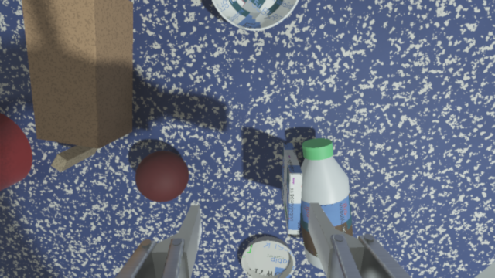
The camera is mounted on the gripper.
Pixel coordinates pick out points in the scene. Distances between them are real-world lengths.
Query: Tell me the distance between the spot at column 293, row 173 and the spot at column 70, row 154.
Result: 23 cm
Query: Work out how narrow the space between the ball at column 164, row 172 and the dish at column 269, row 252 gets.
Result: 11 cm
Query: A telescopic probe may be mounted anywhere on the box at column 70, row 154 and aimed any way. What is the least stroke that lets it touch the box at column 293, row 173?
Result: 22 cm
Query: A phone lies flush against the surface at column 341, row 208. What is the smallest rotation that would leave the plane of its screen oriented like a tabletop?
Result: 29 degrees
